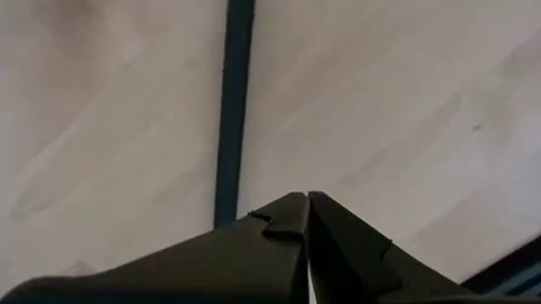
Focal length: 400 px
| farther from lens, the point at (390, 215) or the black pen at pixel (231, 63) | The point at (390, 215) |
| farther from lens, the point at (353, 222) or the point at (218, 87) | The point at (218, 87) |
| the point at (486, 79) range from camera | 0.16 m |
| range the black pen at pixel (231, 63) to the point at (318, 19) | 0.04 m |
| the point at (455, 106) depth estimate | 0.17 m |
